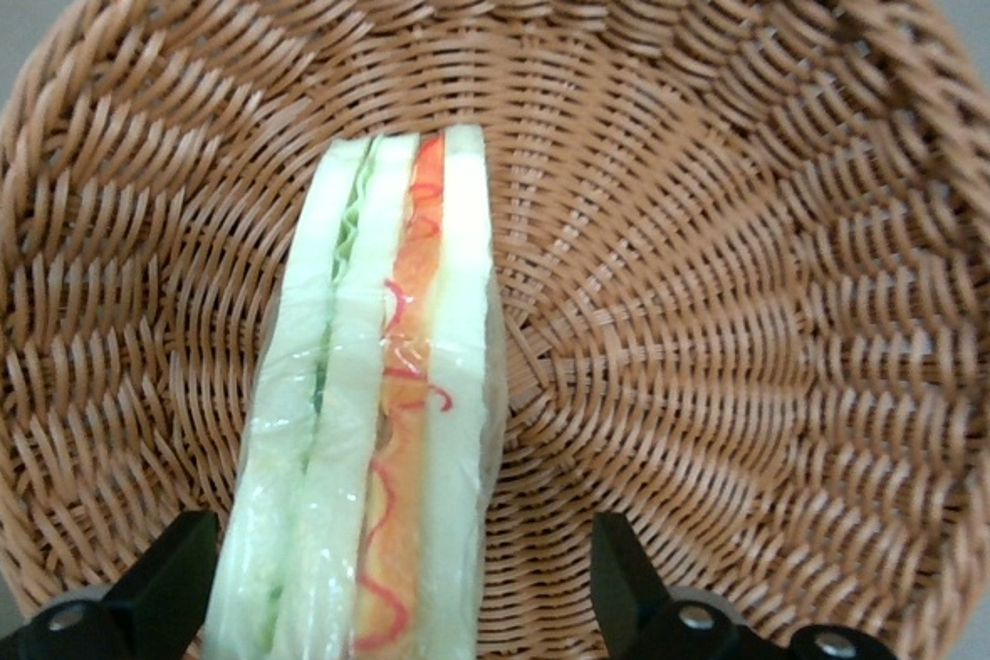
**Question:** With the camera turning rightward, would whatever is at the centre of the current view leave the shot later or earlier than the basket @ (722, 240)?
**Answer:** earlier

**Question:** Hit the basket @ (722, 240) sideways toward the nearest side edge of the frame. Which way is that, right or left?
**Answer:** right

